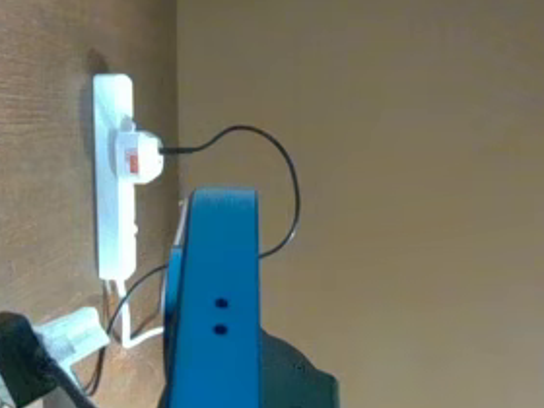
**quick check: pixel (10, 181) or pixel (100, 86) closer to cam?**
pixel (10, 181)

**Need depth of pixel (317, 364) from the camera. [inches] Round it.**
40

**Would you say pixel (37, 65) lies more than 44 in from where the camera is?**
No

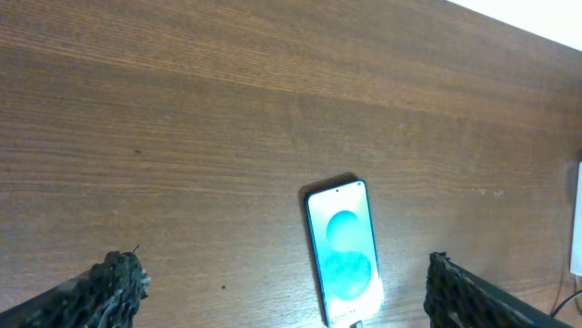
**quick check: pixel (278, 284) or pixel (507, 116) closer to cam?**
pixel (278, 284)

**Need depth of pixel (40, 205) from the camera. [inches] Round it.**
9

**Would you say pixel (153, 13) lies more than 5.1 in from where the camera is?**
Yes

